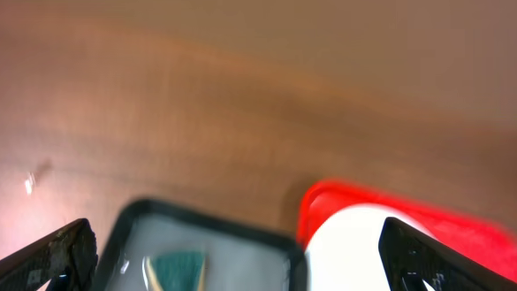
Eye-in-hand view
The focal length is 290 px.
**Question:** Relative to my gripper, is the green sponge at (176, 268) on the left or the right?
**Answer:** Left, that's it.

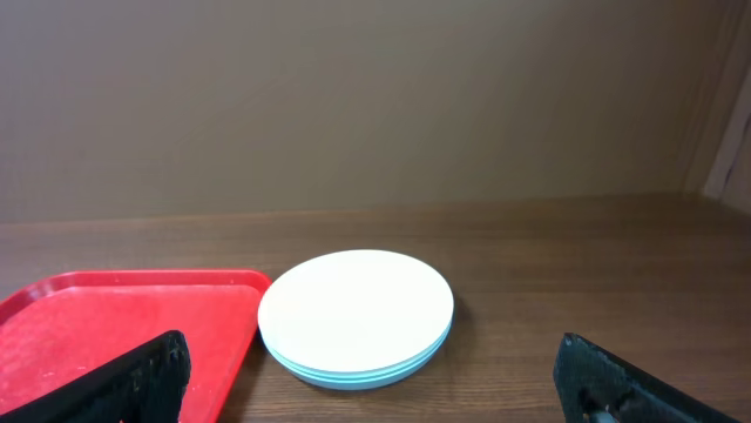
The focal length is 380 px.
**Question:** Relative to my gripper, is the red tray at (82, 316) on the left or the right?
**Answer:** Left, that's it.

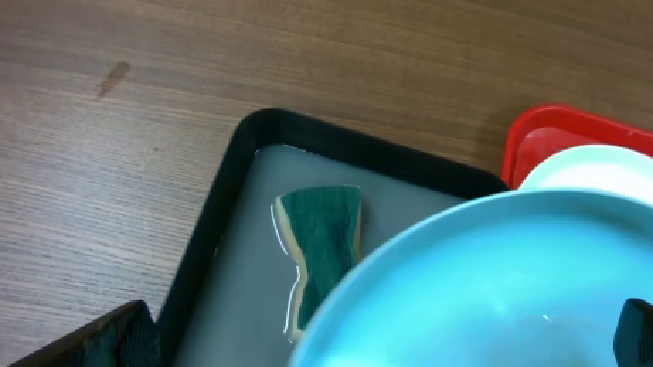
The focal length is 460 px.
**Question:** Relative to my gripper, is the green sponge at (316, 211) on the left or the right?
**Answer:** Left, that's it.

